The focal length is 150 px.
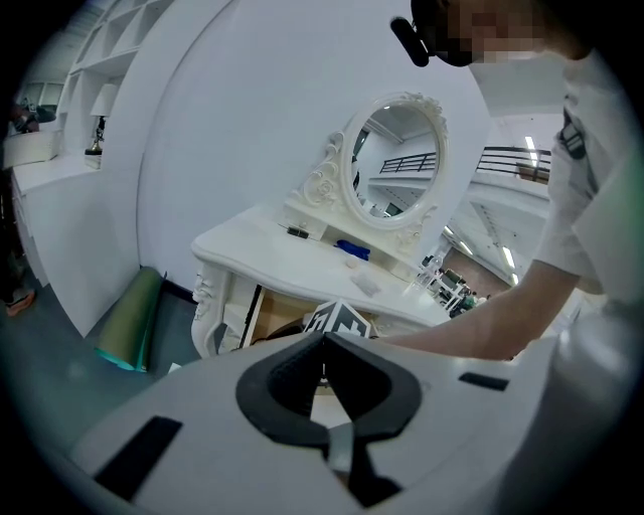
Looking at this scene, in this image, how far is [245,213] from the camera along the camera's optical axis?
0.480m

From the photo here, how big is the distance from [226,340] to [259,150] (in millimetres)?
755

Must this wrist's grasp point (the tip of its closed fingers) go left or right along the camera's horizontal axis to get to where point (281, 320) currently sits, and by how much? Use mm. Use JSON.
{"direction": "left", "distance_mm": 111}

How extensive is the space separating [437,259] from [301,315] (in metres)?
0.738

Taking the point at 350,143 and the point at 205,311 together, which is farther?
the point at 350,143

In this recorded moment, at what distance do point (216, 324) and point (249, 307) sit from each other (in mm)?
122

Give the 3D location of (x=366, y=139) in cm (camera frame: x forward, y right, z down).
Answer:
(479.4, 171.3, -452.7)

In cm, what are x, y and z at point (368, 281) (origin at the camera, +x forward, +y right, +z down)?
(46.1, 14.7, 7.4)

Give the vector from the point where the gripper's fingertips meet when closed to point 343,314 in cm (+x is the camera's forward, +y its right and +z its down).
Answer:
(7.0, 1.9, 1.7)

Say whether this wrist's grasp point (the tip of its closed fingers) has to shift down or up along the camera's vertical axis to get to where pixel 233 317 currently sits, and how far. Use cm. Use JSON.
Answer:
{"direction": "down", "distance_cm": 9.8}

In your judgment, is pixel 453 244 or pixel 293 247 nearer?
pixel 293 247

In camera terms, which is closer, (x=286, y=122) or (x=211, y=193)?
(x=286, y=122)

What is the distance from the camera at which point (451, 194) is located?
0.668 meters

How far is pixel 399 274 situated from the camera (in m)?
0.705

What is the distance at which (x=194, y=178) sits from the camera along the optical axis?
524 millimetres

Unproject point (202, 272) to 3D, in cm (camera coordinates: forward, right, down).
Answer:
(27.9, -25.8, 3.1)

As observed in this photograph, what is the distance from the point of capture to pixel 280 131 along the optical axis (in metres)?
0.502

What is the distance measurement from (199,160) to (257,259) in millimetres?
630

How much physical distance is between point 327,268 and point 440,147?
2.772 feet

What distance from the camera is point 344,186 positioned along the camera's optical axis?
0.595m

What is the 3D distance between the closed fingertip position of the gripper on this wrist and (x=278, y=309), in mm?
314

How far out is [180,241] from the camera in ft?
2.090

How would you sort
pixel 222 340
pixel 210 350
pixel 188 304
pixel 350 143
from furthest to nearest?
pixel 188 304 > pixel 350 143 > pixel 222 340 > pixel 210 350

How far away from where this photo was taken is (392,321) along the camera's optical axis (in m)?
0.416

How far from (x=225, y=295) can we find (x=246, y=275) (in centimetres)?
12.0

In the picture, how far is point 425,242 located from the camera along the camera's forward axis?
77.7 centimetres

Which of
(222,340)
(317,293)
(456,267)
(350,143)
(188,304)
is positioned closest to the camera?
(317,293)
